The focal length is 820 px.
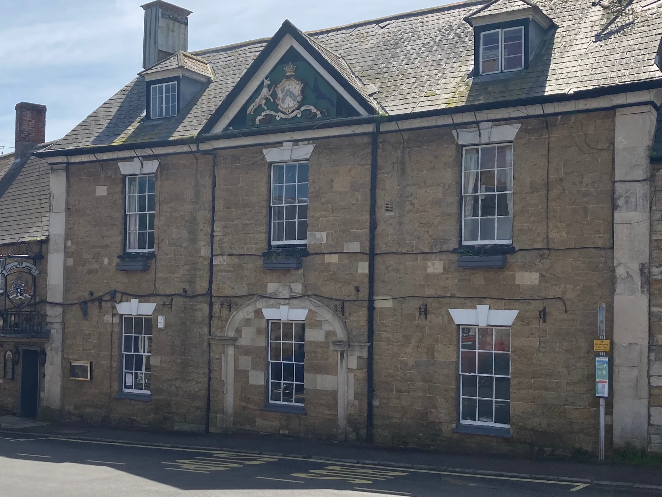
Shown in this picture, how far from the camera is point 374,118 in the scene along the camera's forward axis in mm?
19272

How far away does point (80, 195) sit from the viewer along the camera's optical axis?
24.2m

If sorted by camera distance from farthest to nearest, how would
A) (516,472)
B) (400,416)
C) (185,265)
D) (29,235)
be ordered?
1. (29,235)
2. (185,265)
3. (400,416)
4. (516,472)

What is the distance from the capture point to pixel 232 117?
2152 centimetres

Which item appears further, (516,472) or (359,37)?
(359,37)

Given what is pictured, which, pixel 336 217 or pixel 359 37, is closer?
pixel 336 217

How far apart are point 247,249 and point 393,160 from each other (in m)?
4.48

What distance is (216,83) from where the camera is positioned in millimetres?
24523

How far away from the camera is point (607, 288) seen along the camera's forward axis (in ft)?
54.9

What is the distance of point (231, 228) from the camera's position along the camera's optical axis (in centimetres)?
2141

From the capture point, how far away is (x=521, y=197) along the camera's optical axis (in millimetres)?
17801

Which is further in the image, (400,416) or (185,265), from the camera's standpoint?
(185,265)

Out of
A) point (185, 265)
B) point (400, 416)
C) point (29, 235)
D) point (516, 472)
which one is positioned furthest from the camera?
point (29, 235)

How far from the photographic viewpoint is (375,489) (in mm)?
13893

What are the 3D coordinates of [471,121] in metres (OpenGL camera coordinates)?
(3.03, 2.74, -18.44)

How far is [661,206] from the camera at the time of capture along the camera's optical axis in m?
16.5

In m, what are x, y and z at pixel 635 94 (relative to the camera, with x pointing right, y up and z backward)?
(5.88, 2.97, -16.73)

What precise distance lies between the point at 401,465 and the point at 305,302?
499cm

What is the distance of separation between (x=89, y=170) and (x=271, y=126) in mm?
6566

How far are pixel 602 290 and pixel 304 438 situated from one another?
7643 millimetres

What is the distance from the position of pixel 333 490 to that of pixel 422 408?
5135 millimetres

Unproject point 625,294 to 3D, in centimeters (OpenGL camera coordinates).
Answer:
(570, -91, -1647)

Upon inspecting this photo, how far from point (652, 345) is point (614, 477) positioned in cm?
284
